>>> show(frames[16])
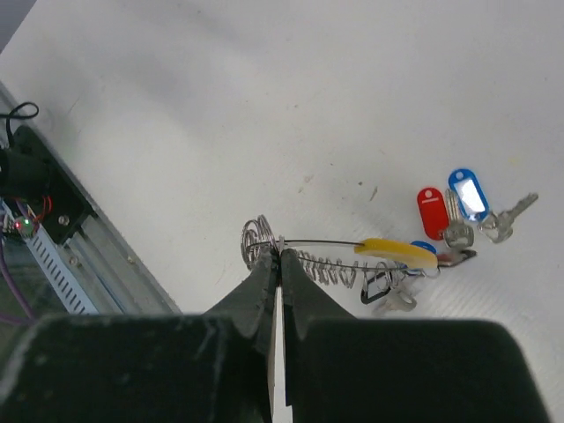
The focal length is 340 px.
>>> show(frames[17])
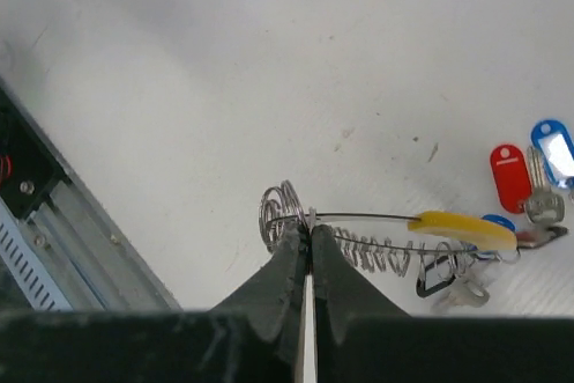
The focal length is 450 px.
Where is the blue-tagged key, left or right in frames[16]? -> Right
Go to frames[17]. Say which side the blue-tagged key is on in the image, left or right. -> Right
